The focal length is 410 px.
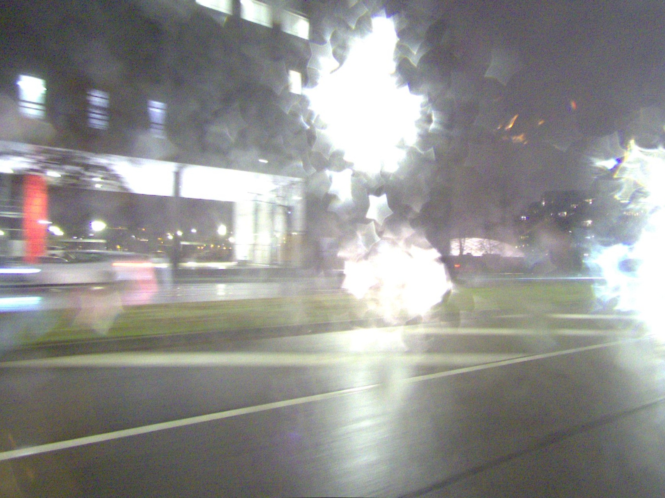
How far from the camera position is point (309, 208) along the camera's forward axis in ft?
106

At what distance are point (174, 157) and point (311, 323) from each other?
23.4 meters

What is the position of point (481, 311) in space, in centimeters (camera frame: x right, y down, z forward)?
(357, 143, 981)

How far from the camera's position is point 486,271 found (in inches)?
1503

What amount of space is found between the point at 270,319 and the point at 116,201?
17.1m

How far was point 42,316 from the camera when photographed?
7.22 m

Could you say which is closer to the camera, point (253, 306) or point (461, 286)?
point (253, 306)

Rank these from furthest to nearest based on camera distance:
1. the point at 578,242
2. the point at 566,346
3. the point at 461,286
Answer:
the point at 578,242 > the point at 461,286 > the point at 566,346

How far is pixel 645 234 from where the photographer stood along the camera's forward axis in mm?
48892

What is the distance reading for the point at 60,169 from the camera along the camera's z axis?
59.8 ft

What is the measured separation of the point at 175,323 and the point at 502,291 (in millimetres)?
10576

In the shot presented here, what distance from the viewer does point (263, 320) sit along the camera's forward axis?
7.26 metres

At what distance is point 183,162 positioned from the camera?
1104 inches

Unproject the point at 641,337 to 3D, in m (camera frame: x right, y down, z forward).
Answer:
(5.80, 1.60, 7.65)

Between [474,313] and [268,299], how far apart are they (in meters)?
4.99

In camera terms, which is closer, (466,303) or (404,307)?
(404,307)

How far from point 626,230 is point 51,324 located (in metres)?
53.1

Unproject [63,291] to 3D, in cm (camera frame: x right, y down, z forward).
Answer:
(-993, 150, 1514)

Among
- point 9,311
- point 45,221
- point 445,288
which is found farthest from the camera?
point 45,221

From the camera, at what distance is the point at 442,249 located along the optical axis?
40.0 meters

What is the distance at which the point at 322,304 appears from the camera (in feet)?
30.5

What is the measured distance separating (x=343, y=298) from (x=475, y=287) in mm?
5548
